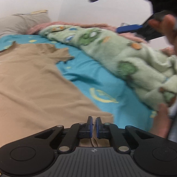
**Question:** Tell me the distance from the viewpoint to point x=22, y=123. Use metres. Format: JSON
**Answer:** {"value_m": 0.134}

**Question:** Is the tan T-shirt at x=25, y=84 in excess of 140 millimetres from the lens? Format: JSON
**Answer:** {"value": true}

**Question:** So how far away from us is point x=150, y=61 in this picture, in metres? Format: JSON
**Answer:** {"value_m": 0.295}

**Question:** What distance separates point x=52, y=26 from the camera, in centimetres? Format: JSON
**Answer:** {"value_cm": 63.6}

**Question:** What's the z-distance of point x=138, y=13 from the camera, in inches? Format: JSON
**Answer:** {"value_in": 21.1}

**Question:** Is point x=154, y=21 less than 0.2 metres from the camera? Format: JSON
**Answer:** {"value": true}

